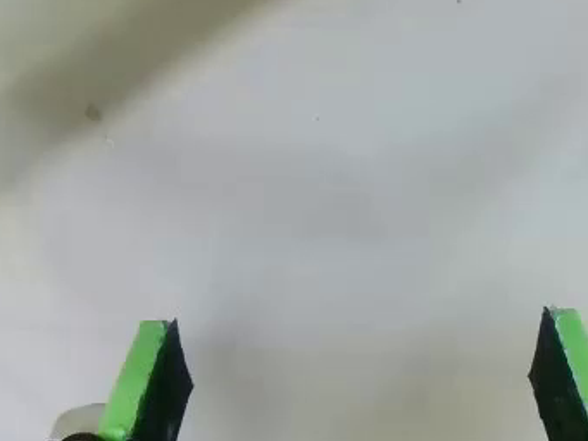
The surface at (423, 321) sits 9.1 inches from the camera.
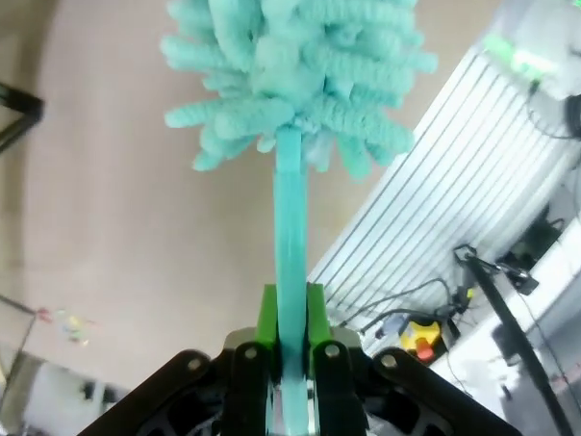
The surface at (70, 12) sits 10.4 inches from the camera.
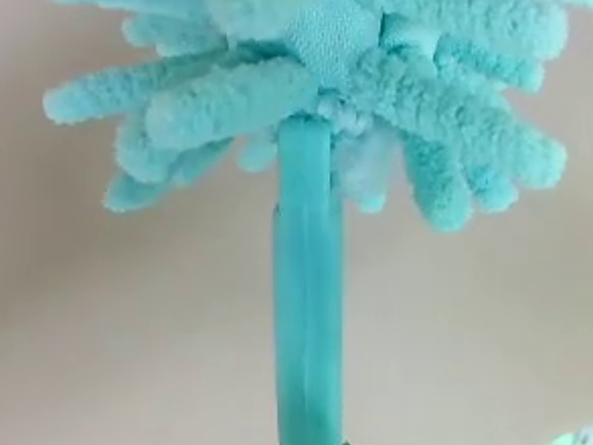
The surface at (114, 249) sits 14.4 inches from the camera.
